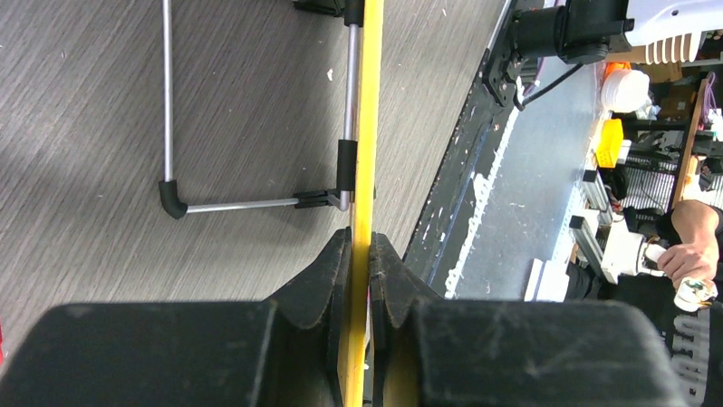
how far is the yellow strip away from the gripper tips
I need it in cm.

7.2cm

